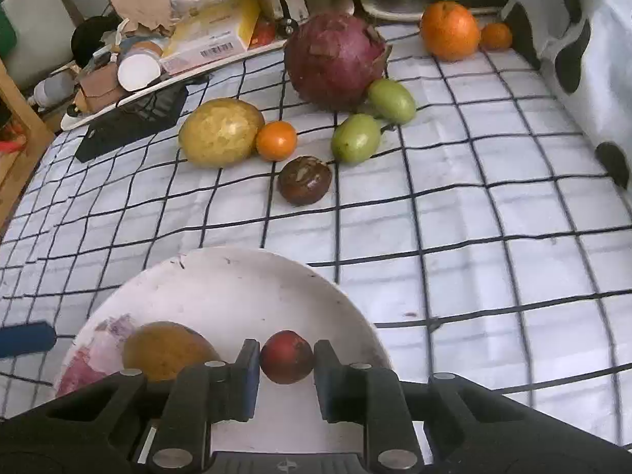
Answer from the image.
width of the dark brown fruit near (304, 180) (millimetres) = 34
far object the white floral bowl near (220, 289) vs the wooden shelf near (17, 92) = wooden shelf
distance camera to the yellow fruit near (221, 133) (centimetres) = 25.6
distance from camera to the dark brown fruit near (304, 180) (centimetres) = 23.4
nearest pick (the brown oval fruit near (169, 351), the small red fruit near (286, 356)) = small red fruit
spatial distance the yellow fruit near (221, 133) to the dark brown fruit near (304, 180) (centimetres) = 7.2
